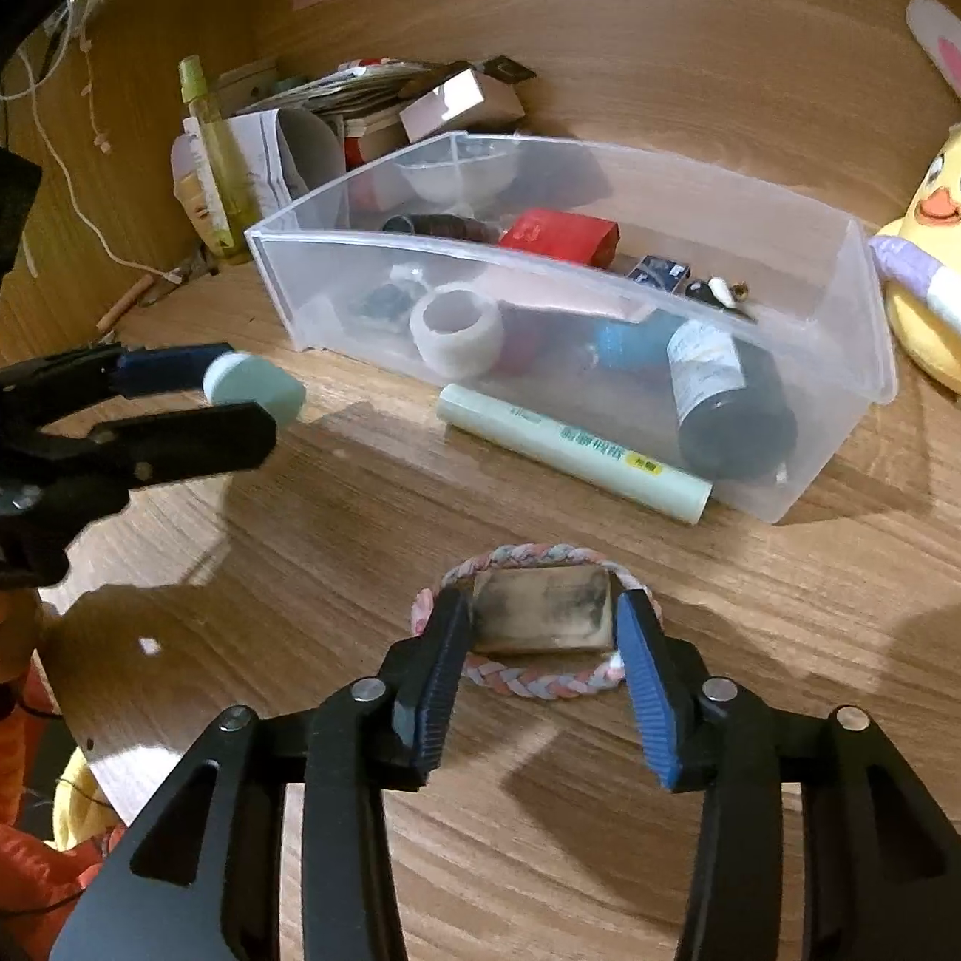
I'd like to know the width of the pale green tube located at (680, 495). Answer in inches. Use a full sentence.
The physical width of the pale green tube located at (680, 495) comes out to 0.6in.

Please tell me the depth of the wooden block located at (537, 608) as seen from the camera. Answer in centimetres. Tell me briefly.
The depth of the wooden block located at (537, 608) is 12.3cm.

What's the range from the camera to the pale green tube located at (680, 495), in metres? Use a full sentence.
Relative to the camera, the pale green tube located at (680, 495) sits at a depth of 0.143m.

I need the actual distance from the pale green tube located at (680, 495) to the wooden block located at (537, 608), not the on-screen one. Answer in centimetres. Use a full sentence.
The distance from the pale green tube located at (680, 495) to the wooden block located at (537, 608) is 5.9cm.

